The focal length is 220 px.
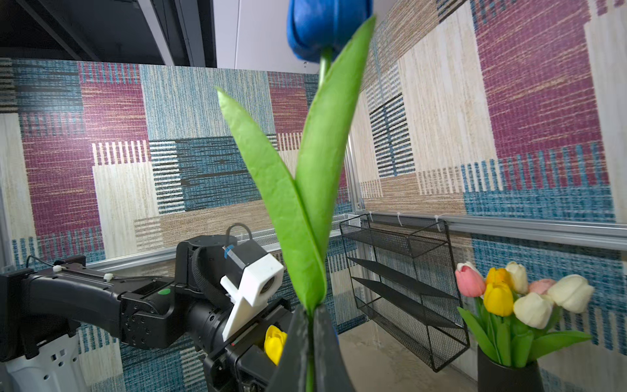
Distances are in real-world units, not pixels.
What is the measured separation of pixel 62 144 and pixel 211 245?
66.7 cm

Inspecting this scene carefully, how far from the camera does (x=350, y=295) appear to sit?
0.895 m

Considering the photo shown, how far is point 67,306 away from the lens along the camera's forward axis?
1.012 ft

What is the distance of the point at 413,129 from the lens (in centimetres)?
61.1

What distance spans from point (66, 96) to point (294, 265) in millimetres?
877

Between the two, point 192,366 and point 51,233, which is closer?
point 51,233

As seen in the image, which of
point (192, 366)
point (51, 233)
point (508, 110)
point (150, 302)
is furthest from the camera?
point (192, 366)

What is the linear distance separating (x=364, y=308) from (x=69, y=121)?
102.3 cm

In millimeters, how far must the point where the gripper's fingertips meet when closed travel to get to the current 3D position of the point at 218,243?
202

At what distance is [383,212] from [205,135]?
2.086 ft

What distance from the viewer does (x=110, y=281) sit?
1.058 feet

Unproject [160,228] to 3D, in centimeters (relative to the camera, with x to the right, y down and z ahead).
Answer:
(-45.3, 10.0, 66.9)

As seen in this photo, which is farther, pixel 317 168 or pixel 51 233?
pixel 51 233

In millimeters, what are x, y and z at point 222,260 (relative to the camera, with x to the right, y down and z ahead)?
(-104, 74, 261)

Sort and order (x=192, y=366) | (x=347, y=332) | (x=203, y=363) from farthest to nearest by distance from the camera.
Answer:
1. (x=347, y=332)
2. (x=192, y=366)
3. (x=203, y=363)

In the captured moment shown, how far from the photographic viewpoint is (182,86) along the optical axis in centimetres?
70.0

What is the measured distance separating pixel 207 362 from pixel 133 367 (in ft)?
2.270

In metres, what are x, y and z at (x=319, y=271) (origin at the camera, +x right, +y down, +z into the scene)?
(0.003, 0.028, 0.084)

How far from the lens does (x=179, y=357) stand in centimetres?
67.6

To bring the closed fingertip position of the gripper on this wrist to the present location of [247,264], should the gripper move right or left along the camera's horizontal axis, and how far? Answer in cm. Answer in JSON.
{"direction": "left", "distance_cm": 5.3}

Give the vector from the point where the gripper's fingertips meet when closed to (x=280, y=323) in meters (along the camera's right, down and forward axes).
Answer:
(-0.030, 0.074, 0.132)

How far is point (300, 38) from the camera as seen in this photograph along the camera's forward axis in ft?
0.284

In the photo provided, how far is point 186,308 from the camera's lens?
0.281 m

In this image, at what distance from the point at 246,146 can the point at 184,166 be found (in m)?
0.718

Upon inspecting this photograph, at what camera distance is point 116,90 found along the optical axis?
2.093 ft

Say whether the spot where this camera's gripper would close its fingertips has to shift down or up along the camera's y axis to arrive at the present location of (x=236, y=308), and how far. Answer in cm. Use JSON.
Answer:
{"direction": "down", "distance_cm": 4.6}

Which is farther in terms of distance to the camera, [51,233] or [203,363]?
[51,233]
